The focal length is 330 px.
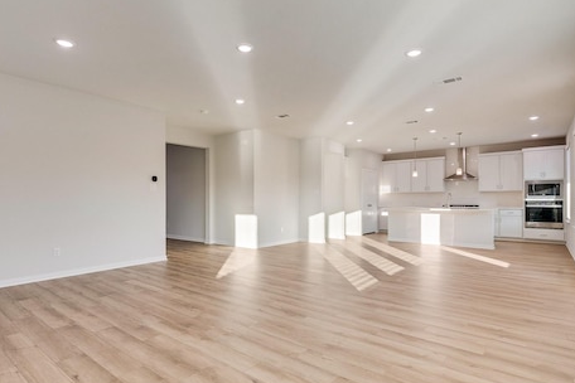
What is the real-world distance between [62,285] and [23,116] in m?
2.28

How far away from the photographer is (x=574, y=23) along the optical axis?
3085mm

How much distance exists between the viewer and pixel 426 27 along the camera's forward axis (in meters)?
3.06

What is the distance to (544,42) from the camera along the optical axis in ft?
11.2

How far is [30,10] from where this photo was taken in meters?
2.80

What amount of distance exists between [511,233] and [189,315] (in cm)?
929

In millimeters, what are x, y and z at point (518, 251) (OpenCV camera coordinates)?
(4904, 1287, 7039)

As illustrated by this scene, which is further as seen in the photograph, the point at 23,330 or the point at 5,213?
the point at 5,213

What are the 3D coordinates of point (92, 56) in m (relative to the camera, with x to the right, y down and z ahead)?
(-2.15, -1.49, 3.64)

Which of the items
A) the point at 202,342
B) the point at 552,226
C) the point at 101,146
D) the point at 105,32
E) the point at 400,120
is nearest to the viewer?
the point at 202,342

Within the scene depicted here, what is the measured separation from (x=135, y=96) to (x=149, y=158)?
1.12m

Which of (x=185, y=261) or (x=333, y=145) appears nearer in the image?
(x=185, y=261)

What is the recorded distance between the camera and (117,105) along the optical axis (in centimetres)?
527

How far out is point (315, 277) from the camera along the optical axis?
4.57 meters

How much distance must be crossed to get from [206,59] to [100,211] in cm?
298

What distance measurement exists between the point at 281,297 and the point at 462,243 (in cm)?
583

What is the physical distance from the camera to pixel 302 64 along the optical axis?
3.91 metres

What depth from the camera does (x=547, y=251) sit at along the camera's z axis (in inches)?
276

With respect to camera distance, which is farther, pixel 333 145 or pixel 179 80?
pixel 333 145

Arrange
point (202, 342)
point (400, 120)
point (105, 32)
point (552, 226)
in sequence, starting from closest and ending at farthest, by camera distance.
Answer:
1. point (202, 342)
2. point (105, 32)
3. point (400, 120)
4. point (552, 226)

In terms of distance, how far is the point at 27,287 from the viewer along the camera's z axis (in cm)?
402

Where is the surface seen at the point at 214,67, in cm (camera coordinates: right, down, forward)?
(-87, -147, 395)

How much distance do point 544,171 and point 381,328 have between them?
8.30m
